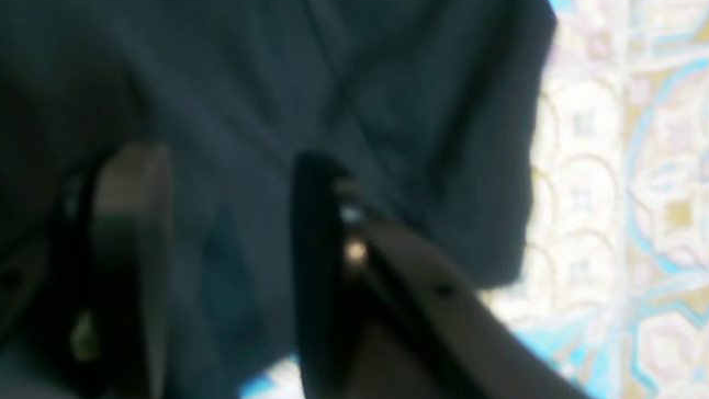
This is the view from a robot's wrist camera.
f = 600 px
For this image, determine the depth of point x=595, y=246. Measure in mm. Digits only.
257
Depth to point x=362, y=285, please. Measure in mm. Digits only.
87
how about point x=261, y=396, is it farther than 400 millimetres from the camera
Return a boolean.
False
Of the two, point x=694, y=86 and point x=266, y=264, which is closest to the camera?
point x=266, y=264
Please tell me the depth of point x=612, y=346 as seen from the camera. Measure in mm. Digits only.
268
